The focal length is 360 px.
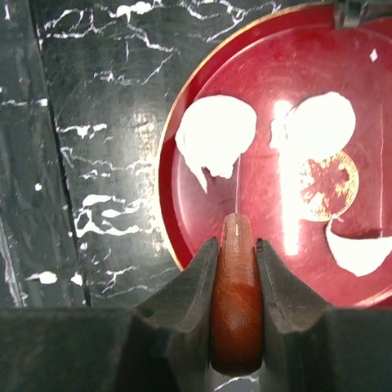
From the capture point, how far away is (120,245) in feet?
1.163

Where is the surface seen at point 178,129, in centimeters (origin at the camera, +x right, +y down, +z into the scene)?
(-1.4, -5.9, 31.9)

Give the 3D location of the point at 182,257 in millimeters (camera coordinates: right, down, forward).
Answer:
(-12, 58, 336)

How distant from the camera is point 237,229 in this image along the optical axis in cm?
14.5

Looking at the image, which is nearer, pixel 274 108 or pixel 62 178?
pixel 274 108

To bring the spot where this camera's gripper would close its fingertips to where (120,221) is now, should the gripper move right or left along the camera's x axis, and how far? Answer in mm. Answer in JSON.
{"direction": "left", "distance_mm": 83}

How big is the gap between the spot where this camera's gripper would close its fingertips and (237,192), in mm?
184

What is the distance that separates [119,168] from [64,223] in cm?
7.8

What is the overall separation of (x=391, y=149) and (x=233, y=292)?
0.919ft

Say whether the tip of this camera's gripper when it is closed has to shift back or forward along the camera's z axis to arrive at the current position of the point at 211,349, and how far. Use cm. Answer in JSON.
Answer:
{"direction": "back", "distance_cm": 6.4}

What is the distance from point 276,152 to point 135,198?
0.139m

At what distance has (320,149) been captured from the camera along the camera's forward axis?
31.3cm

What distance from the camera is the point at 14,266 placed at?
1.206 ft

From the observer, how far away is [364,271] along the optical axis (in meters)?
0.334

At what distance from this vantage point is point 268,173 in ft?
1.061

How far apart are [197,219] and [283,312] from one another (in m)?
0.269

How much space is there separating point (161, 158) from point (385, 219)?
220mm

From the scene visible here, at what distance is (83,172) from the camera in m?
0.343

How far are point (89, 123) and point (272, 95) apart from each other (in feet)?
0.544

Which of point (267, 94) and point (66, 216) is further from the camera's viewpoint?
point (66, 216)

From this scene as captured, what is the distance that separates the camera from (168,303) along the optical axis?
0.265 feet

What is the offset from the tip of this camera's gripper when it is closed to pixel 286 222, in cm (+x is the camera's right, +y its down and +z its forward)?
(7.5, 0.6, 18.3)

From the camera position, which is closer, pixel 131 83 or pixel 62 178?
pixel 131 83

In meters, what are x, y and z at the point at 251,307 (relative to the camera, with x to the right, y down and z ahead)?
(0.015, 0.030, 0.095)

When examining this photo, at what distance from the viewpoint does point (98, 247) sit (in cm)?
35.7
